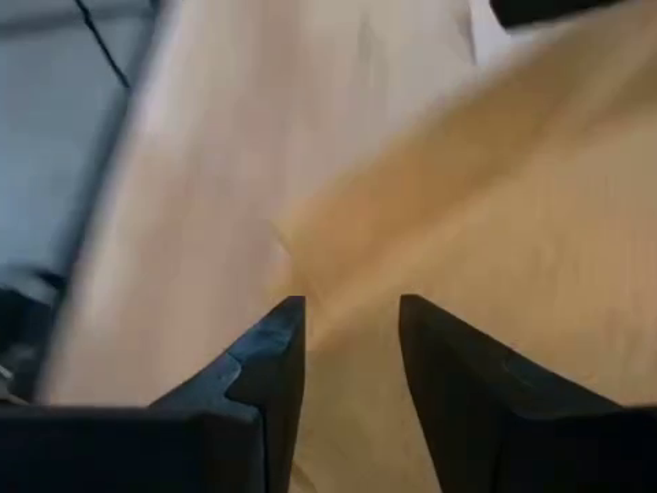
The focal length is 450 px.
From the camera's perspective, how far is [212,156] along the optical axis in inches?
8.62

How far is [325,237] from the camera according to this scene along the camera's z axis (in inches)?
7.10

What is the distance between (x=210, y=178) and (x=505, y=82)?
13.9 centimetres

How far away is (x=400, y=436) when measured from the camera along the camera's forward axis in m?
0.15

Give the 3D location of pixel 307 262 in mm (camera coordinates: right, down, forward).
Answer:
(-9, 6, 179)

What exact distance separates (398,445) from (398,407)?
0.039 ft

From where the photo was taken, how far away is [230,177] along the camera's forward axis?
211mm

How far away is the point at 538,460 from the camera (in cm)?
5.4

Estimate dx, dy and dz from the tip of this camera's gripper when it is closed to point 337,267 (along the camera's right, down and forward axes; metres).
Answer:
(-0.003, -0.010, 0.067)

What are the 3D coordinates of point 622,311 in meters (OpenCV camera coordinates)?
(0.098, 0.022, 0.150)

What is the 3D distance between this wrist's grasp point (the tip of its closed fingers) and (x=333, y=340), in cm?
5.6

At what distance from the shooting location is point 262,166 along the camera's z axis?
209 mm

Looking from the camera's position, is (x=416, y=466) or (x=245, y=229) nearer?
(x=416, y=466)

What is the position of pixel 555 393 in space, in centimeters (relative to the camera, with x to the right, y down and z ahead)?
(3.1, 2.0, 6.2)

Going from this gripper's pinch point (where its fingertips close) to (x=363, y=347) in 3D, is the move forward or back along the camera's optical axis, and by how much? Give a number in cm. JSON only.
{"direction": "forward", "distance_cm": 5.1}

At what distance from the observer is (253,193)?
0.20m

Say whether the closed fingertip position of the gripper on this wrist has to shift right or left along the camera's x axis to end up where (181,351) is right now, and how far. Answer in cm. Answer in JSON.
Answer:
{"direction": "left", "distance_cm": 6.6}

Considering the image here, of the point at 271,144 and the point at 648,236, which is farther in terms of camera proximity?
the point at 271,144

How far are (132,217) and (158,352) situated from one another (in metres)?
0.07

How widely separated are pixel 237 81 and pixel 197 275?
114 mm

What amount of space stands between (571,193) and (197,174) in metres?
0.16

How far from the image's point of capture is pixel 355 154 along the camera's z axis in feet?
0.66

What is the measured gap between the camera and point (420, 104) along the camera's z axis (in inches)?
8.07

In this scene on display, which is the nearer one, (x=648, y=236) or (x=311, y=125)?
(x=648, y=236)
